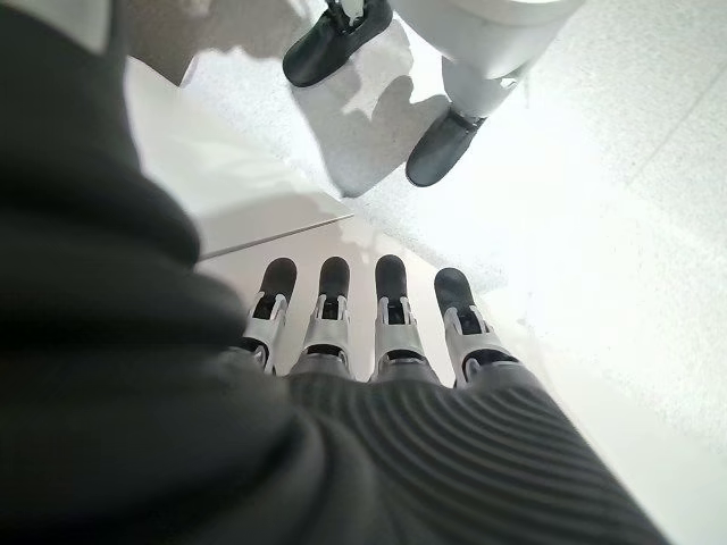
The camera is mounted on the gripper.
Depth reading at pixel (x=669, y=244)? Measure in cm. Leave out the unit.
43.6
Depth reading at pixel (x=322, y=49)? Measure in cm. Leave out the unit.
44.8
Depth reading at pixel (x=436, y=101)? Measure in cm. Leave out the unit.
46.7
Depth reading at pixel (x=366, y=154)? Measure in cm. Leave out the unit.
50.0
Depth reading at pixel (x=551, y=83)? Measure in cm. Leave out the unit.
43.3
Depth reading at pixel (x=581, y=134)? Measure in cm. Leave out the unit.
43.6
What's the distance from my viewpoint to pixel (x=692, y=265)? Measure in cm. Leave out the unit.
43.4
